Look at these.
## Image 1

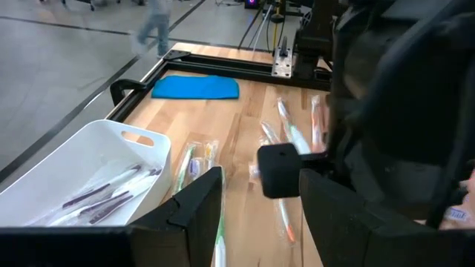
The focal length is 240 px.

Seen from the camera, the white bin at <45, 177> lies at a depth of twelve inches.
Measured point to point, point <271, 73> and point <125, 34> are one hundred twelve inches apart.
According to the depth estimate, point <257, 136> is nineteen inches from the camera.
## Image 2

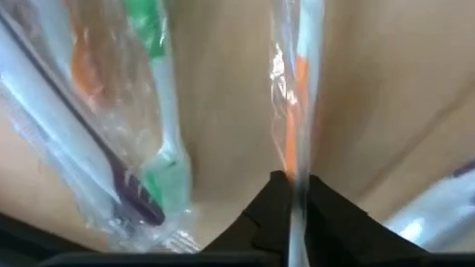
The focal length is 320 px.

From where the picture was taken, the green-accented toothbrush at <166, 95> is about four inches away.
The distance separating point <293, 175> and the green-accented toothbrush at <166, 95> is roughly two inches.
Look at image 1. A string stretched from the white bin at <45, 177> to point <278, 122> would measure sixteen inches.
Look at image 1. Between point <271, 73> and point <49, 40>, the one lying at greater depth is point <49, 40>.
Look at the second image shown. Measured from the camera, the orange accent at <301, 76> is four inches away.
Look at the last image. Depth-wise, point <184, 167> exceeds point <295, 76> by one inch.
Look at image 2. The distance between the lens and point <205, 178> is five inches.
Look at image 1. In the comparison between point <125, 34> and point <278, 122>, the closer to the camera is point <278, 122>.
